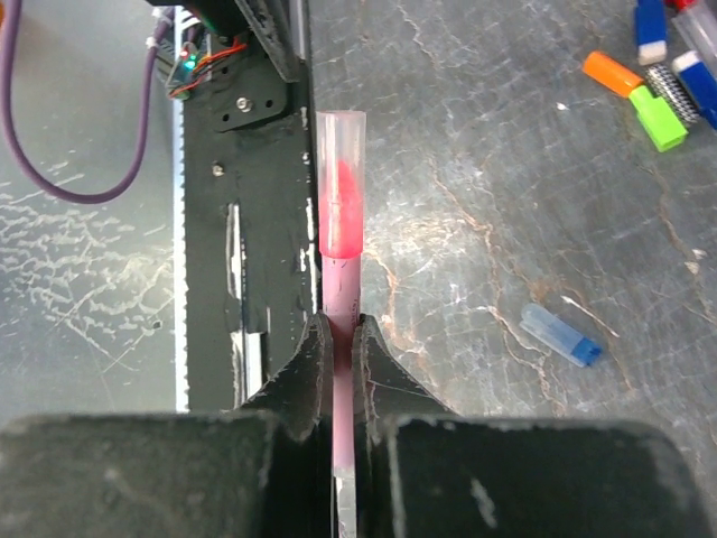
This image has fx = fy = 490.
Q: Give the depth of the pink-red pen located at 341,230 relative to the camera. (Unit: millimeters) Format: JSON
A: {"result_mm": 131}
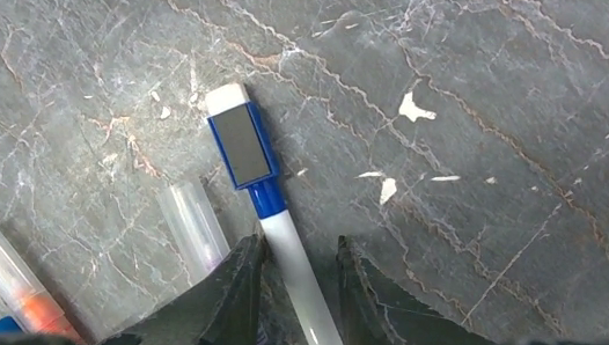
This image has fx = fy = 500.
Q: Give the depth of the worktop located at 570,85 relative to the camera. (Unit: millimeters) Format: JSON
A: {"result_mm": 143}
